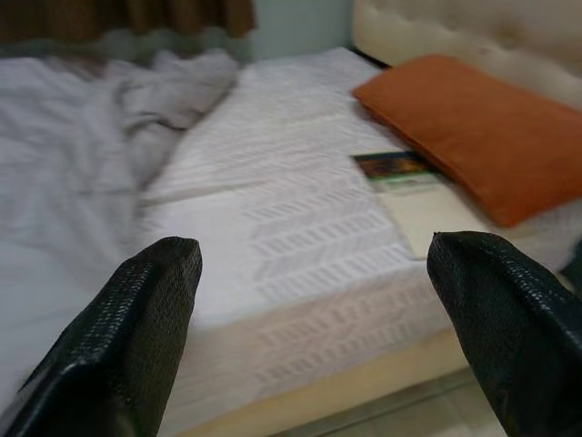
In terms of distance from the camera, does pixel (182, 339) exceed pixel (21, 66)? Yes or no?
=> No
Camera-wise, pixel (404, 240) or pixel (112, 85), which is closer?
=> pixel (404, 240)
Now find how far pixel (404, 240) is from pixel (177, 247). Use centimeters. Leave out the unit.
=> 49.4
Pick the farther one: pixel (421, 152) or pixel (177, 247).
=> pixel (421, 152)
Has pixel (212, 404) got more than 20 centimetres of space between it and the camera? Yes or no?
=> Yes
